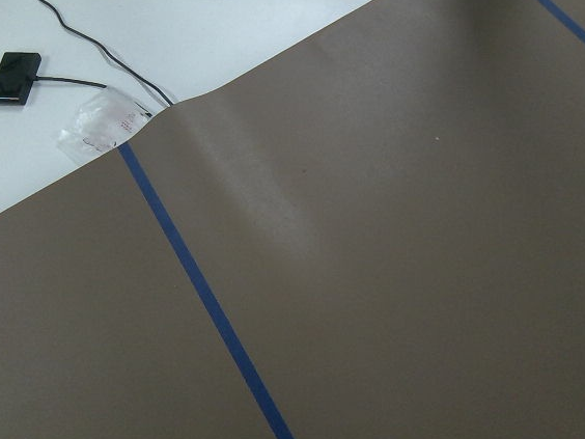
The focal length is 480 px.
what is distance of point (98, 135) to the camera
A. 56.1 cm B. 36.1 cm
A.
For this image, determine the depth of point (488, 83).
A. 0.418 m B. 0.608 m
A.
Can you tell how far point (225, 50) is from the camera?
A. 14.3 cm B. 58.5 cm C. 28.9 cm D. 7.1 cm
B.
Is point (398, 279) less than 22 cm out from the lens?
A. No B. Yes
A.
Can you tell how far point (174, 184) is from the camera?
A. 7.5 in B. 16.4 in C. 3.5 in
B.
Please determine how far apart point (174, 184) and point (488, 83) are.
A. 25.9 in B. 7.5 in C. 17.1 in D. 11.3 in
D.
